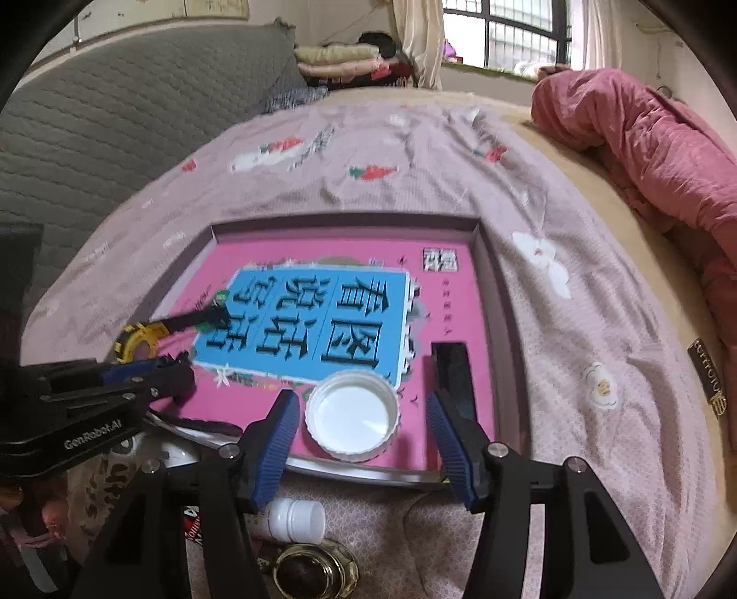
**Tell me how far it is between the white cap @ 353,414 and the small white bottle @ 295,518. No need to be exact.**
approximately 67 mm

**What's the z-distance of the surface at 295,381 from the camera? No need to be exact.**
approximately 177 mm

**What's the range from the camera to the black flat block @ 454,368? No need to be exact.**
approximately 150 mm

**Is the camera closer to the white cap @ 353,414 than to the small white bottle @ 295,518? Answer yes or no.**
no

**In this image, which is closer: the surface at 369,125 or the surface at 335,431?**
the surface at 335,431

